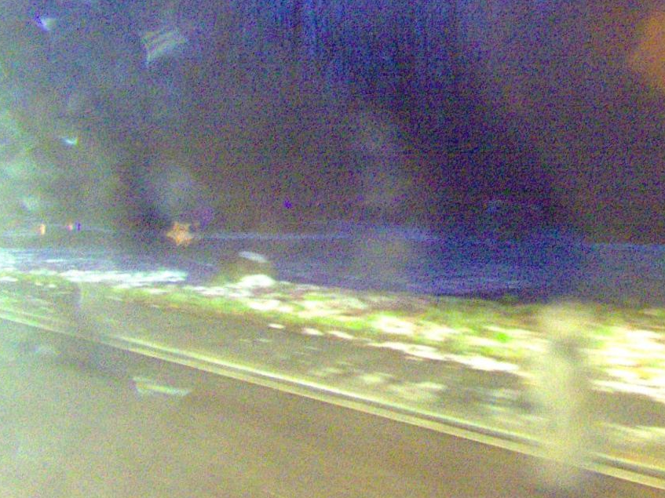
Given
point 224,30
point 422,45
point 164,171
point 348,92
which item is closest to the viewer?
point 164,171

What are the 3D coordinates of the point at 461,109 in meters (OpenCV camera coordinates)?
(9.00, -9.46, 53.42)

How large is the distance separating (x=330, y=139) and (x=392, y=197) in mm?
13058

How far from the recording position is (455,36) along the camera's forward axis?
5338cm

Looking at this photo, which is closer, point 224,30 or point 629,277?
point 629,277

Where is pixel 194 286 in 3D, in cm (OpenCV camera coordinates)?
(-220, 57, 1322)

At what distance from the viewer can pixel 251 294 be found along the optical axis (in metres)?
12.0

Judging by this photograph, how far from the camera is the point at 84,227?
46108mm

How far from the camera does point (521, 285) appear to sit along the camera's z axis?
1471cm

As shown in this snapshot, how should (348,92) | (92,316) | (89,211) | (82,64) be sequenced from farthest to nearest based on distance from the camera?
1. (82,64)
2. (348,92)
3. (89,211)
4. (92,316)

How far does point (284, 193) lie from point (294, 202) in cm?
78

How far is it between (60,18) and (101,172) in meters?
26.7

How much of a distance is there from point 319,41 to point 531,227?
26.4m

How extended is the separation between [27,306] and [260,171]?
1194 inches

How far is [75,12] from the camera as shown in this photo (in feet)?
234

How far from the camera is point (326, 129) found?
7292cm

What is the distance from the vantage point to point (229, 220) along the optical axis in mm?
39640

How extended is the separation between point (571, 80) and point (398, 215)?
81.2 ft

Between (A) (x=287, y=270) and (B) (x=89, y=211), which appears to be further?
(B) (x=89, y=211)

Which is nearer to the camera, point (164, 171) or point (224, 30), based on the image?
point (164, 171)

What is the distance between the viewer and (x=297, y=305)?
34.1 ft

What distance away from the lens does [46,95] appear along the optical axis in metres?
64.2

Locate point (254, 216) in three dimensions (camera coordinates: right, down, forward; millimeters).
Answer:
(-3789, -1663, 39953)
